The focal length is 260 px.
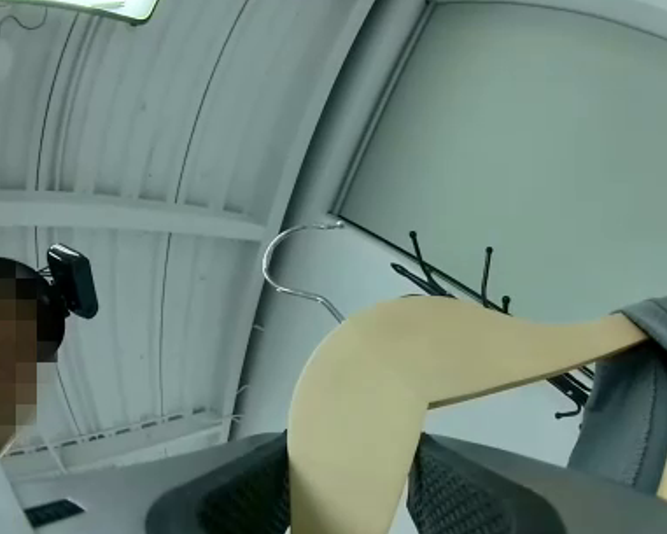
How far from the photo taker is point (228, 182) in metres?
1.461

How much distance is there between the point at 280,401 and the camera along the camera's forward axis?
1.683 metres

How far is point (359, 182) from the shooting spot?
1.535m

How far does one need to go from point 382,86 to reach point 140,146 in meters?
1.310

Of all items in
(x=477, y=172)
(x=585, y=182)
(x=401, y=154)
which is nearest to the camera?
(x=585, y=182)

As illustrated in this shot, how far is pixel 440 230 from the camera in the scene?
46.70 inches

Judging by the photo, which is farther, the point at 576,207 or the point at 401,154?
the point at 401,154

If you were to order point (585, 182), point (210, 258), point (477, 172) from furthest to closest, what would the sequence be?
point (210, 258)
point (477, 172)
point (585, 182)

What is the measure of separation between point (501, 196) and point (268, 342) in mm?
1630

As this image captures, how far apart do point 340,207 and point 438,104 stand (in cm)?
78.8

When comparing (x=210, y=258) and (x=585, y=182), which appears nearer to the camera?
(x=585, y=182)

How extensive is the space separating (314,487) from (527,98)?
4.777ft

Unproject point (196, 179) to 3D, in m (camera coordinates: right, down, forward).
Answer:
(-0.730, -0.480, 1.338)

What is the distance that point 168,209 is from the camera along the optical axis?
1.221 metres

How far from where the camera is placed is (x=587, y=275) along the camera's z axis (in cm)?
74.8

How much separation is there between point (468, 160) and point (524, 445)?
1.213 m

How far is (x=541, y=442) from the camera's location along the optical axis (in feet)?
2.135

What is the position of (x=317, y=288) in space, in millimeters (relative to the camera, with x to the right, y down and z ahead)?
(-89, 116, 1473)

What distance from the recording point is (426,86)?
4.129 ft

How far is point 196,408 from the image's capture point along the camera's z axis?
196.8 centimetres

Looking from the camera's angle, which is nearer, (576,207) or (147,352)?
(576,207)

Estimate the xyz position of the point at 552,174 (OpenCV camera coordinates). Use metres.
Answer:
(0.861, -0.400, 0.853)

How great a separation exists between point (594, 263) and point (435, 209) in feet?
2.363
